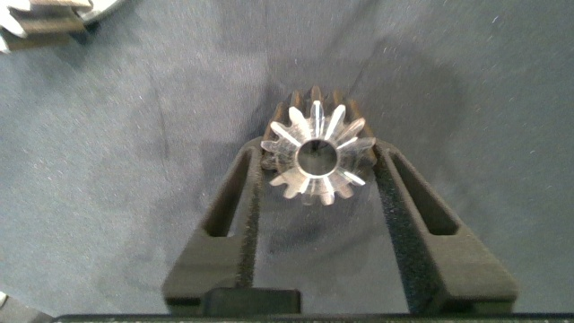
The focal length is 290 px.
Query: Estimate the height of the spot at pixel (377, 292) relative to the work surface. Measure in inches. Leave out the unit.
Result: 0.0
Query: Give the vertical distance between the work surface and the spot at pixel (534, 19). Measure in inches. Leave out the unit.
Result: 0.0
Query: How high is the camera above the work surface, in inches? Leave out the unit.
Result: 4.8
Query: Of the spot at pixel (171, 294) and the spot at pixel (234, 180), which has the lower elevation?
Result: spot at pixel (234, 180)
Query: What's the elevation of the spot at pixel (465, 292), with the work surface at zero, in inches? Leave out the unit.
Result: 3.0
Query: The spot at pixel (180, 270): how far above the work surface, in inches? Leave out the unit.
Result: 2.9
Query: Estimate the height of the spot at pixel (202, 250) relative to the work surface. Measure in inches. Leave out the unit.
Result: 2.7
